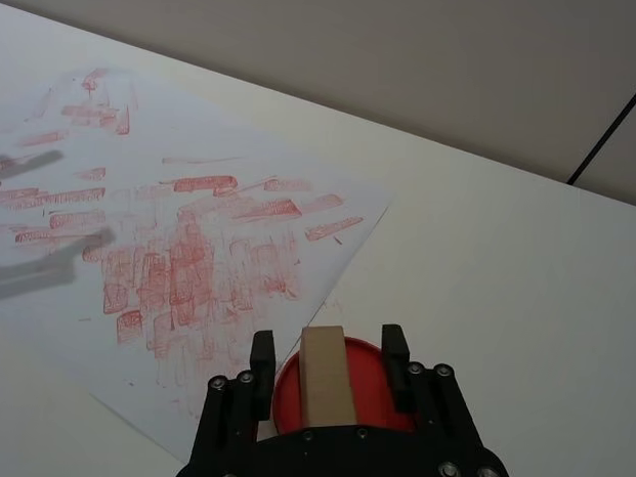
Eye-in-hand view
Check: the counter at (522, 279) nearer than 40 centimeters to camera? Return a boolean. True
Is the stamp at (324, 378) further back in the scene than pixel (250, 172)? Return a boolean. False
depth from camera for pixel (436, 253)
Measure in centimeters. Its depth is about 27 centimeters.
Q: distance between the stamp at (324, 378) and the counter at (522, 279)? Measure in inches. Looks like 7 inches.
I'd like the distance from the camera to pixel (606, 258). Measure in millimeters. 280 millimeters from the camera.
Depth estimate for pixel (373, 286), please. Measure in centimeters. Its depth is about 25 centimeters.
